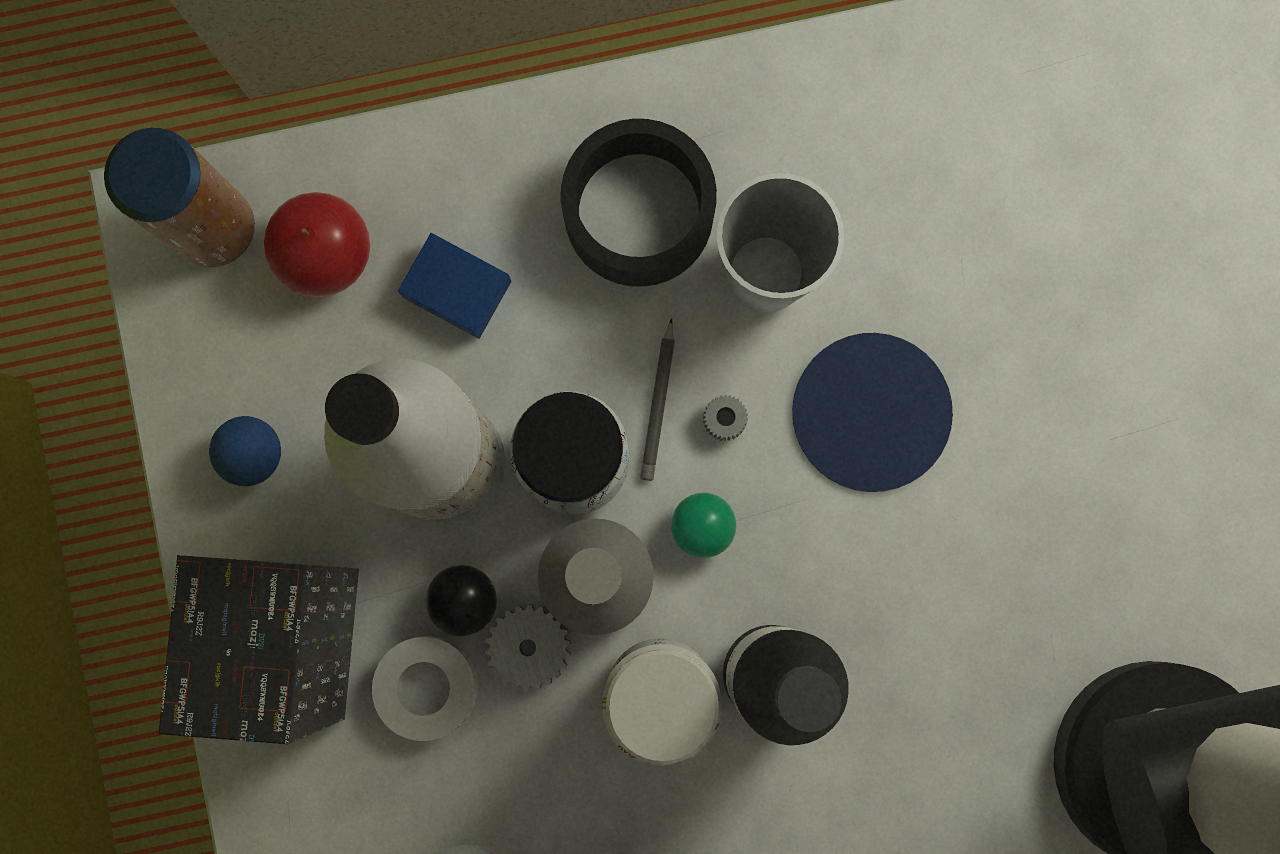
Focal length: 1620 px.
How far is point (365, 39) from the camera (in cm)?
161.6
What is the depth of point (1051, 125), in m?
1.027
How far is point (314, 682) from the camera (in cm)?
88.9
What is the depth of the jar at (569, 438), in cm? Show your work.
Physical size ≈ 7.0 cm
Endpoints: (569, 391), (569, 513)
Size in pixels = 513 − 391 = 122 px
Distance = focal length × physical size / size in pixels = 1620 × 7.0 / 122 = 93.0 cm
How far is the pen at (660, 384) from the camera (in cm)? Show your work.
Physical size ≈ 10.1 cm
Endpoints: (646, 479), (671, 319)
Size in pixels = √((671 − 646)² + (479 − 319)²) = 162 px
Distance = focal length × physical size / size in pixels = 1620 × 10.1 / 162 = 101.0 cm
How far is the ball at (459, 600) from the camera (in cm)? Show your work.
Physical size ≈ 4.2 cm
Endpoints: (425, 600), (496, 600)
Size in pixels = 496 − 425 = 71 px
Distance = focal length × physical size / size in pixels = 1620 × 4.2 / 71 = 95.8 cm
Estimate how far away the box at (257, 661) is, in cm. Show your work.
Physical size ≈ 9.3 cm
Endpoints: (251, 741), (265, 561)
Size in pixels = √((265 − 251)² + (741 − 561)²) = 181 px
Distance = focal length × physical size / size in pixels = 1620 × 9.3 / 181 = 83.2 cm
